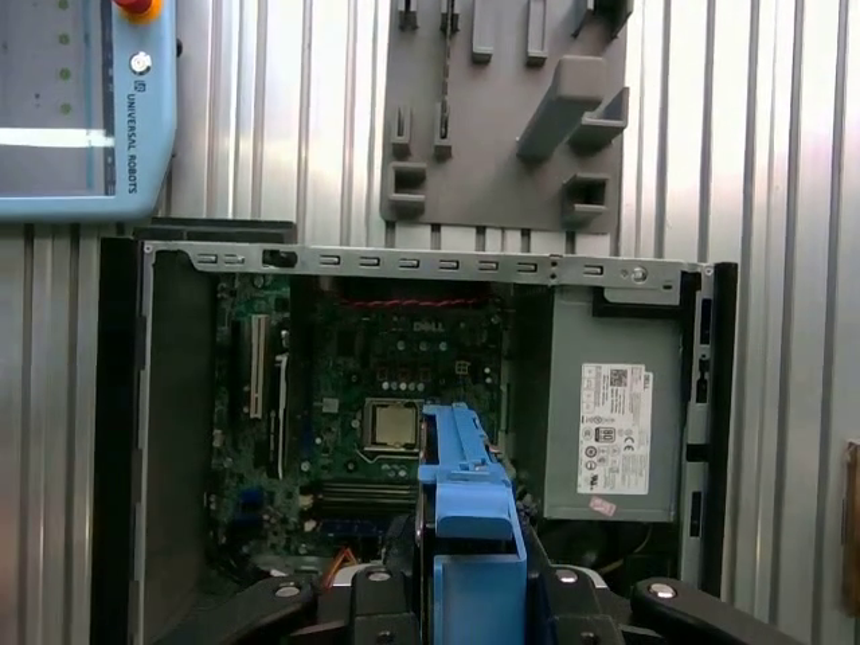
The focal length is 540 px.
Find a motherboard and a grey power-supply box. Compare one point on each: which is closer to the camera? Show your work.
Motherboard: at (383, 391), depth ≈ 45.2 cm
Grey power-supply box: at (612, 410), depth ≈ 31.4 cm
Comparison: 31.4 < 45.2
Answer: grey power-supply box
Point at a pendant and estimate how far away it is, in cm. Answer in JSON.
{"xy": [74, 106], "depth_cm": 42.7}
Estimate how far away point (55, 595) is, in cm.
47.2
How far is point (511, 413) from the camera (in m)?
0.453
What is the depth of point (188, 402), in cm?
40.0
